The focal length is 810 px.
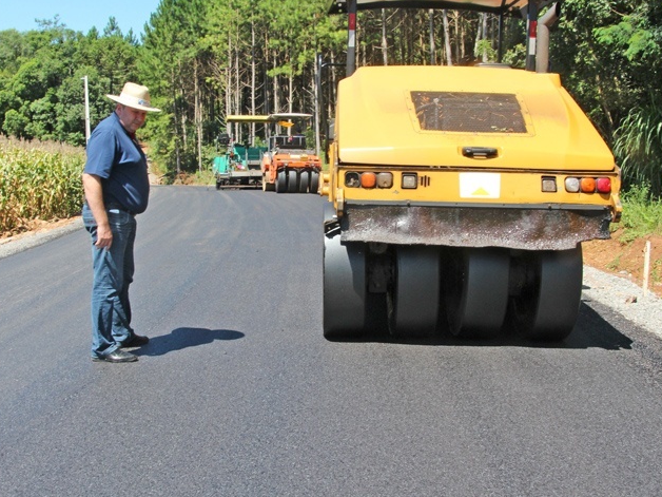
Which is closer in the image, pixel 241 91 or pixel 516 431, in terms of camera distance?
pixel 516 431

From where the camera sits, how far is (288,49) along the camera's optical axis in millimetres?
53126

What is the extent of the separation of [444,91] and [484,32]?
16648mm

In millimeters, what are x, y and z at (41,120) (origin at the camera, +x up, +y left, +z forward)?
(11229, 25471, 70517)

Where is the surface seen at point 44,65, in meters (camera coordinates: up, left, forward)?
(16.45, 25.81, 72.17)

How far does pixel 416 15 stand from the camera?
38.1 m

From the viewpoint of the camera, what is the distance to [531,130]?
234 inches

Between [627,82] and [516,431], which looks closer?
[516,431]

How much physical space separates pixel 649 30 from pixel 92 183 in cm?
973

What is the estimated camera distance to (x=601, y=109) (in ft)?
53.7

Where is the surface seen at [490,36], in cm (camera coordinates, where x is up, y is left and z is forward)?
(624, -469, 2399)

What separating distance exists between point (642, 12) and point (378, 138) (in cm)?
835

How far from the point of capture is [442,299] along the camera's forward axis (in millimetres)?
6784

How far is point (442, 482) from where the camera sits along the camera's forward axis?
12.4 feet

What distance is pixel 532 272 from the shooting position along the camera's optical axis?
6.31 metres

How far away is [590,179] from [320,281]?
4.06 metres

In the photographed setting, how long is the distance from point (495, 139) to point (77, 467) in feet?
11.7

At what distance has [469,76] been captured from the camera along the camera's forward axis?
21.9ft

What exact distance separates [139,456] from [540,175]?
3.31 m

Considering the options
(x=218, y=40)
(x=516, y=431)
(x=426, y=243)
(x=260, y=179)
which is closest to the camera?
(x=516, y=431)

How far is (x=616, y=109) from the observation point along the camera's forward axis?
52.7 ft

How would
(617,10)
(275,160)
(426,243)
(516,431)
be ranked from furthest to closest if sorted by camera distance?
1. (275,160)
2. (617,10)
3. (426,243)
4. (516,431)

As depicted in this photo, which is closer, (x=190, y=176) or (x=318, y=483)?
(x=318, y=483)
